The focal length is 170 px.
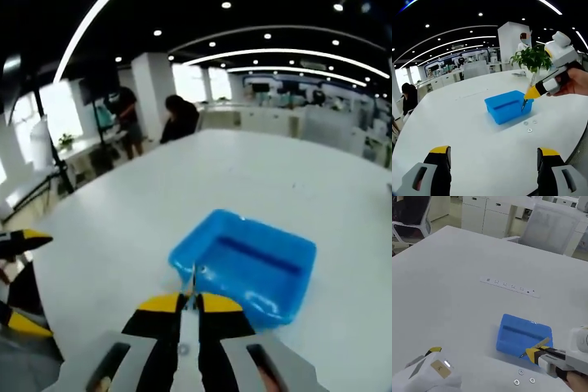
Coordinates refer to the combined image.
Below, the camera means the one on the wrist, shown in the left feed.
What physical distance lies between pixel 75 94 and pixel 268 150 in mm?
4261

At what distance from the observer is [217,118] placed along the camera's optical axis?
3.431 meters

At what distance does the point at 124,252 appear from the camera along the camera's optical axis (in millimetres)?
293

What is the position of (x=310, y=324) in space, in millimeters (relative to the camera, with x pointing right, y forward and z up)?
(152, 139, -160)

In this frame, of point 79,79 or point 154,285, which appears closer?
point 154,285

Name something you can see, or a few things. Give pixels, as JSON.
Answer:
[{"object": "tweezers", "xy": [191, 279]}]

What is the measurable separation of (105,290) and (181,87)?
530.8cm

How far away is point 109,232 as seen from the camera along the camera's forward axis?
1.139 feet

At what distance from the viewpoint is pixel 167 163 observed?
25.65 inches

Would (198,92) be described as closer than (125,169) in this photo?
No

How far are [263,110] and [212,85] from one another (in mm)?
3840

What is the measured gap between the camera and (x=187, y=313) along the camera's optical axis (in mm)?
188

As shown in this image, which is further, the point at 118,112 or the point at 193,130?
the point at 118,112

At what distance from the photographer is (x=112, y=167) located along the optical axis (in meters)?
2.031

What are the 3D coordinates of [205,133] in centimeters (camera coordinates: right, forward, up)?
(6.1, 103.5, 39.2)

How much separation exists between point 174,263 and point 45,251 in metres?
0.383

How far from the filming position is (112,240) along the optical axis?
32.5cm

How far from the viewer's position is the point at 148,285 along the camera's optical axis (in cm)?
23.1
